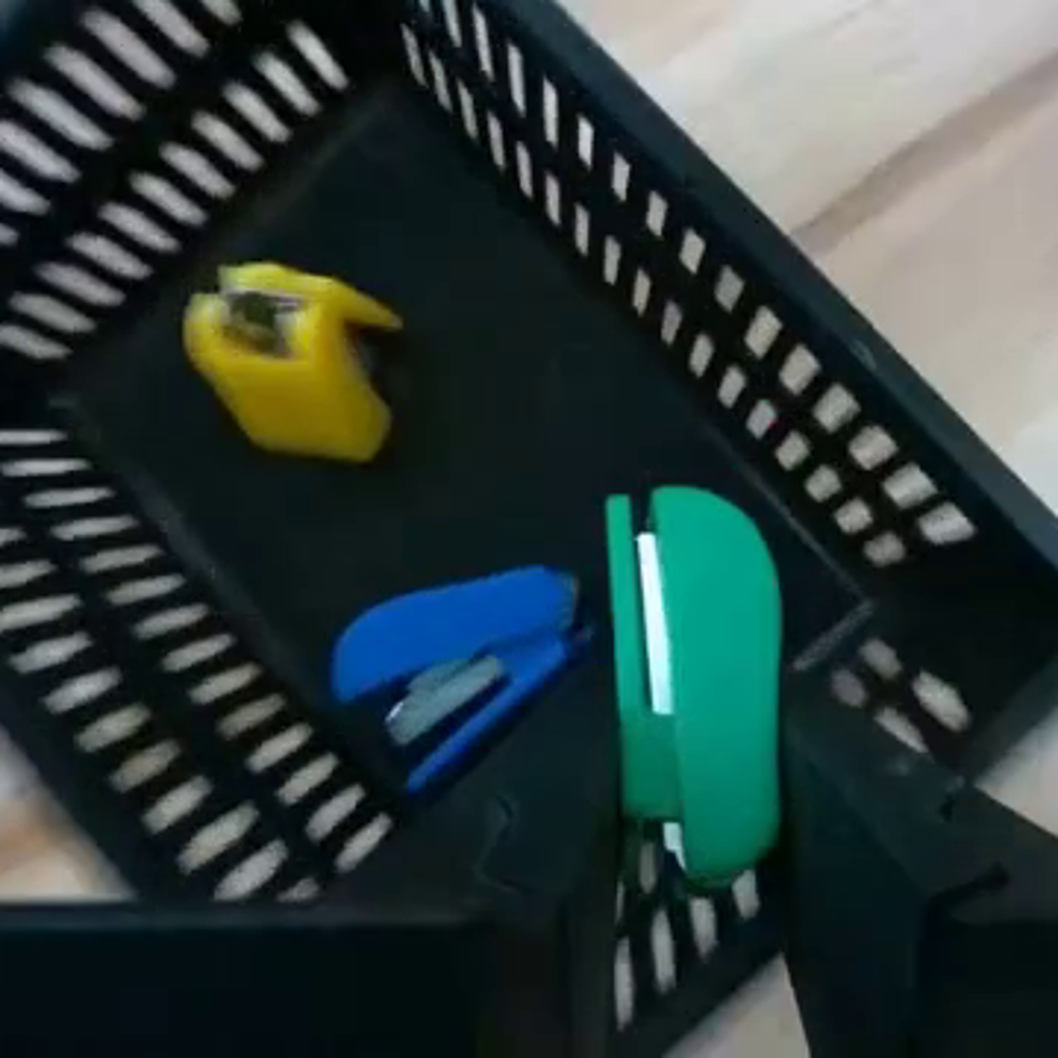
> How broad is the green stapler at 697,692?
16 millimetres
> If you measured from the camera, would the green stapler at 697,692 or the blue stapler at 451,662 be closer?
the green stapler
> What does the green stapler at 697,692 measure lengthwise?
40 millimetres
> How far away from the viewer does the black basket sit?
158 millimetres
